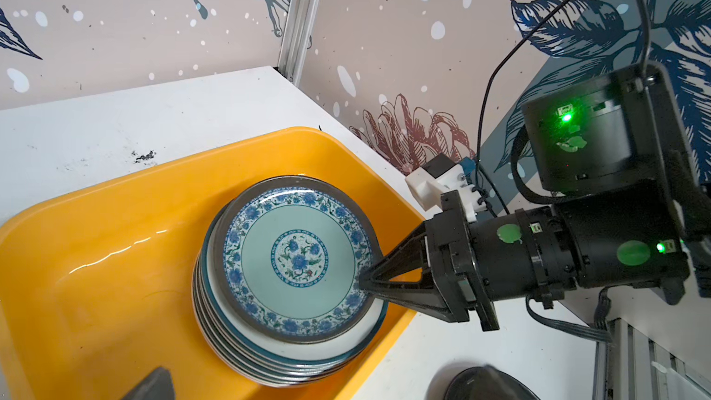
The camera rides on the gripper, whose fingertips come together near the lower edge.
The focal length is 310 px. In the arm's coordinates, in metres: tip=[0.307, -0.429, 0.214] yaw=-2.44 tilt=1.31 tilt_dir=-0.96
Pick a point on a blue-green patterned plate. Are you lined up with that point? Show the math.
Blue-green patterned plate: pixel (295, 259)
Where the gripper would land, going straight down: below the image
Gap right in the image ≈ 0.018 m
Gap up in the image ≈ 0.151 m
Image right, in the arm's axes = (cos(yaw), sin(yaw)) = (cos(-2.44), sin(-2.44)) = (-0.764, -0.645)
Image up, in the arm's axes = (-sin(yaw), cos(yaw)) = (0.645, -0.764)
Move = gap right × image right + gap up × image up = 0.018 × (-0.764, -0.645) + 0.151 × (0.645, -0.764) = (0.084, -0.127) m
Goal = tip + move = (0.307, -0.429) + (0.084, -0.127) = (0.391, -0.556) m
Length of the move = √(0.084² + (-0.127)²) = 0.152 m
Lined up (within 0.02 m)? 0.152 ≥ 0.02, so no
